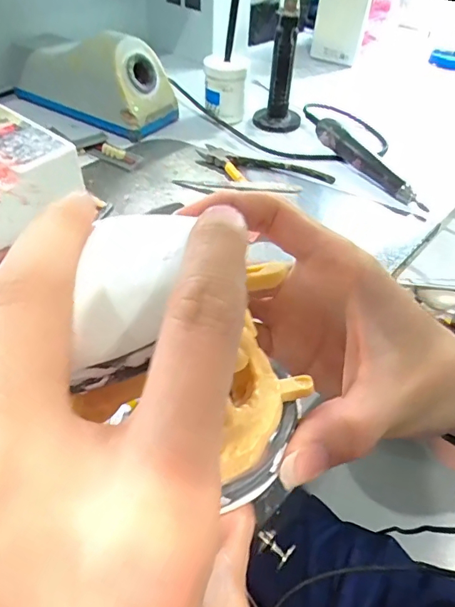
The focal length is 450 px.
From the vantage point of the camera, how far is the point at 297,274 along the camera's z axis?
0.194 metres

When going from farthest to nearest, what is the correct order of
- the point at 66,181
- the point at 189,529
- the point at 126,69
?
the point at 126,69
the point at 66,181
the point at 189,529

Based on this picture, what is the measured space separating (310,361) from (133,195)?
1.017 ft

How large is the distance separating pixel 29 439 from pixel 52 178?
0.361m

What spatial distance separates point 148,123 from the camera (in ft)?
1.780

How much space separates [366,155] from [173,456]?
0.483 metres

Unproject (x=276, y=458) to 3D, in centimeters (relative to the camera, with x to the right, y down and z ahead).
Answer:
(1.5, 4.8, 14.0)

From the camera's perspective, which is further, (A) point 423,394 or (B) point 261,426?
(A) point 423,394

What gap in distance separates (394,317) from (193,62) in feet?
2.494

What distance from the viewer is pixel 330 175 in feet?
1.623

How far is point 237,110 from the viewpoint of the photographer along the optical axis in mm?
577

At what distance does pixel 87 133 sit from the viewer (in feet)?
1.766

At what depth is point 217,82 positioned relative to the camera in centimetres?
56.2

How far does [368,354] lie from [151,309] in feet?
0.335

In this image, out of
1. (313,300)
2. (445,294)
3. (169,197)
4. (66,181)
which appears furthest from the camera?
(445,294)

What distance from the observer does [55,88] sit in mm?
590

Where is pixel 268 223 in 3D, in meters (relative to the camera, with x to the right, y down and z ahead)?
(0.017, -0.033, 0.189)

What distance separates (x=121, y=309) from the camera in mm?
103

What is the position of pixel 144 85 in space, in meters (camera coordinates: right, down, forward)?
(-0.098, -0.257, 0.535)

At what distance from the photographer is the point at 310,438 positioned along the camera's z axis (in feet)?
0.465

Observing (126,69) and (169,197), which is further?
(126,69)

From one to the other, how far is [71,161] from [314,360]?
302 mm

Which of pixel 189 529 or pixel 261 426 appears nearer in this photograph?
pixel 189 529
